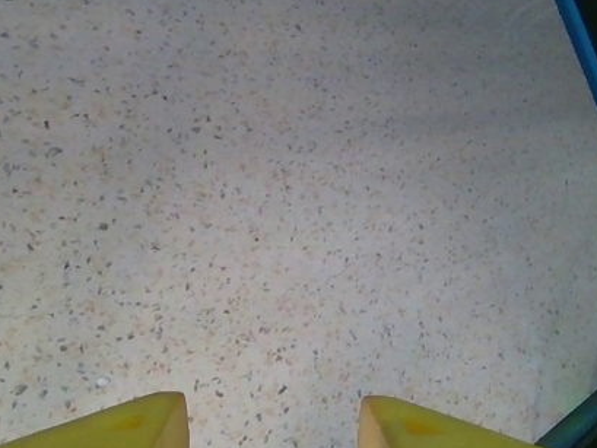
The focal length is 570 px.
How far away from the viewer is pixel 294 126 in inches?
12.49

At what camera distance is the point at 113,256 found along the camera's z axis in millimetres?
232

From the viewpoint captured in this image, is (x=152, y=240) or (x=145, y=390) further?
(x=152, y=240)

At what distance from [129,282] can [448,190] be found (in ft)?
0.78

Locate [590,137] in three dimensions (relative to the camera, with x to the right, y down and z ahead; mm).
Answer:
(281, -83, 560)

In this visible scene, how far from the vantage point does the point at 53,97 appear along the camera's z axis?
0.768ft

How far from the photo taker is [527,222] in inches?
17.45

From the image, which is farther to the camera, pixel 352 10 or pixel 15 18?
pixel 352 10

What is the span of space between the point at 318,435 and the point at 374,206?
13.5cm

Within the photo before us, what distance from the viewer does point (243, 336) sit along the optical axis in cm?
26.0

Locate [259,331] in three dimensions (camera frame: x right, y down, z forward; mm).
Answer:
(-19, 50, 266)

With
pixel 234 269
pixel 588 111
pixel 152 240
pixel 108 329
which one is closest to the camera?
pixel 108 329

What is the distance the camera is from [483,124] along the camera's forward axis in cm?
44.3

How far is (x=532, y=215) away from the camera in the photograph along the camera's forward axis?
44.9 cm

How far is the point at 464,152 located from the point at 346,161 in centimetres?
12.4

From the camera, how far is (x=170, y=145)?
264 mm

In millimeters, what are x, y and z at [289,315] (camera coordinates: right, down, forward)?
(-5, 45, 280)

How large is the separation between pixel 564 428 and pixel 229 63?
1.065ft

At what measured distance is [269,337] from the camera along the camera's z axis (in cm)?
26.9

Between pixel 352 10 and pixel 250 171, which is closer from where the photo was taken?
pixel 250 171

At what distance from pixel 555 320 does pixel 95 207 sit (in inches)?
13.56

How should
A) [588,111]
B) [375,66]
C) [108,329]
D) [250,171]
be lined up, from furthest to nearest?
[588,111], [375,66], [250,171], [108,329]

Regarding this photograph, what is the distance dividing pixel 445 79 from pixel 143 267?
0.29 metres
